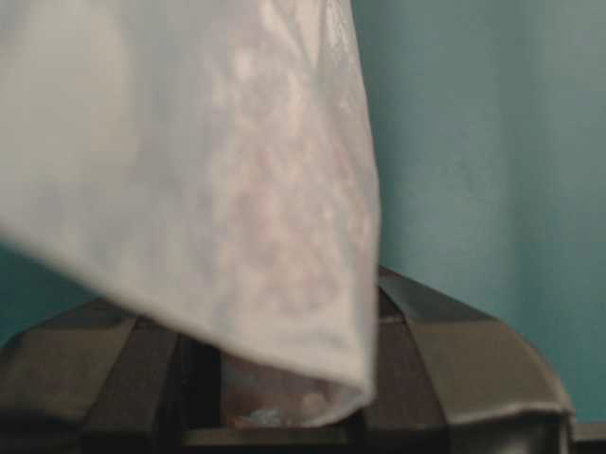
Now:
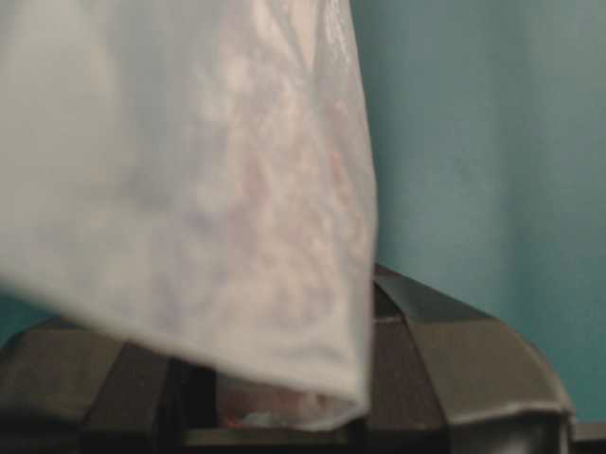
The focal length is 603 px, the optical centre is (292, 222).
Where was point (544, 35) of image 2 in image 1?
[547, 38]
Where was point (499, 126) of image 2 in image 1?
[502, 129]
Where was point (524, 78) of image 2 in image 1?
[526, 82]
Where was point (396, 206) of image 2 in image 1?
[399, 209]
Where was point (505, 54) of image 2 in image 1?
[507, 57]
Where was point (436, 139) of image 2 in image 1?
[439, 142]
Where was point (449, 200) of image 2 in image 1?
[452, 203]
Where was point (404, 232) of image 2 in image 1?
[407, 235]
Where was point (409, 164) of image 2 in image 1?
[412, 167]
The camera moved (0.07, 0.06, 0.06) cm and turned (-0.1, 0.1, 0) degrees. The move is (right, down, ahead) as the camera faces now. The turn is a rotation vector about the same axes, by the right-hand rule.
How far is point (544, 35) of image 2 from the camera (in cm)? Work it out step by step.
Same point in image 1: (547, 38)
Lens distortion: small
With the camera's turn undone = (547, 38) rotated by (0.1, -0.1, 0) degrees = (546, 37)
Shift in x = 546 - 544 = 2 px, too small to triangulate
Depth by eye ≈ 23.9 cm
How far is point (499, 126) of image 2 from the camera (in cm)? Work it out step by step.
Same point in image 1: (502, 129)
Lens distortion: small
With the camera's turn undone = (502, 129) rotated by (0.1, -0.1, 0) degrees = (501, 128)
Shift in x = 501 - 499 = 2 px, too small to triangulate
Depth by eye ≈ 22.2 cm
